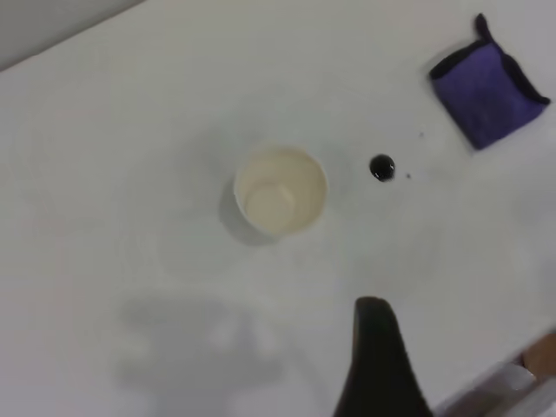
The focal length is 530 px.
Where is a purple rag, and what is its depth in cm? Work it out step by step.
Pixel: (481, 86)
Edges: (455, 52), (515, 128)
Apparent size = sqrt((515 - 455)^2 + (128 - 52)^2) = 97 px
Physical size ≈ 12.1 cm
Distance from the camera = focal length * physical size / apparent size = 530 * 12.1 / 97 = 66.1 cm
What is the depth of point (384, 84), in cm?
65.4
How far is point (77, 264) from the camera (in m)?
0.569
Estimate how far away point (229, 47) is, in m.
0.634
